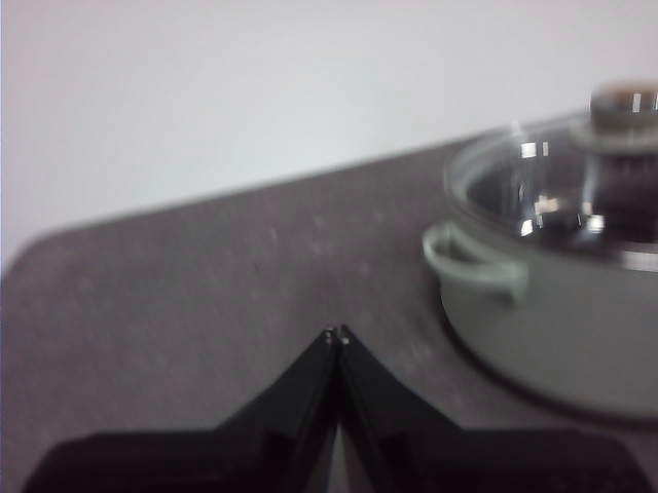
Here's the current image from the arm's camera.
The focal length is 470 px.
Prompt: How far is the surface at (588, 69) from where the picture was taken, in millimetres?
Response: roughly 867 millimetres

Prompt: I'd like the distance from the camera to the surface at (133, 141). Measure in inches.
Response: roughly 28.7 inches

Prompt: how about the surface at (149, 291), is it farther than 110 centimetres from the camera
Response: nope

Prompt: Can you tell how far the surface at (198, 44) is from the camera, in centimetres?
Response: roughly 69.7 centimetres

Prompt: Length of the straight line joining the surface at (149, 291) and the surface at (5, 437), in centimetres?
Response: roughly 20.3 centimetres

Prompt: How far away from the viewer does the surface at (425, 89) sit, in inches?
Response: roughly 32.0 inches

